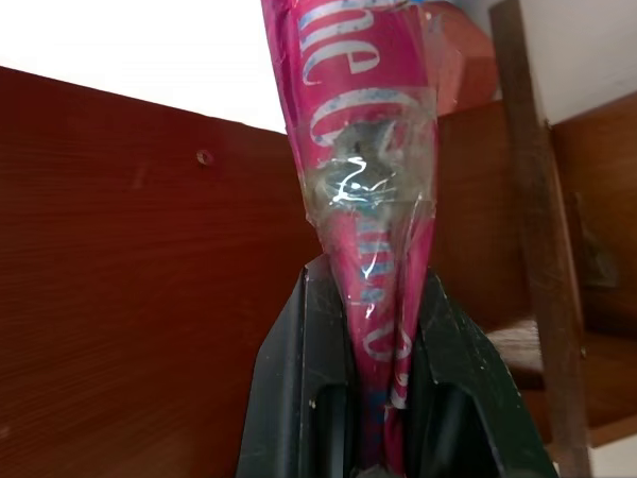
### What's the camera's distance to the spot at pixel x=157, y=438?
178mm.

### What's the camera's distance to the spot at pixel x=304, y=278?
78mm.

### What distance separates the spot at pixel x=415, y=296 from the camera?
67mm.

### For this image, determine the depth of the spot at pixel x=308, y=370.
61mm.

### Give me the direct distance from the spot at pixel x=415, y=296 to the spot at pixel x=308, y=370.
21mm.

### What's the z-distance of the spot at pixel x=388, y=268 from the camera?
65mm.

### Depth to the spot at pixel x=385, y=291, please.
66mm.

